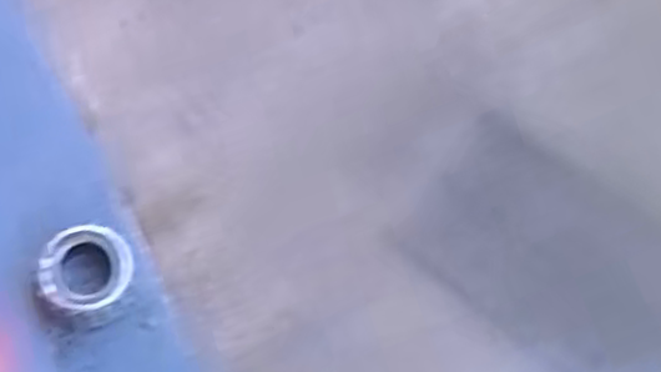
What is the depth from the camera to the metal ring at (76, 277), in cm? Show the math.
Edge pixels: (35, 271), (134, 271)
Actual size across the view ≈ 7.0 cm
Size in pixels = 134 - 35 = 99 px
Focal length ≈ 890 px
Distance = focal length · actual size / size in pixels = 890 · 7.0 / 99 = 62.9 cm
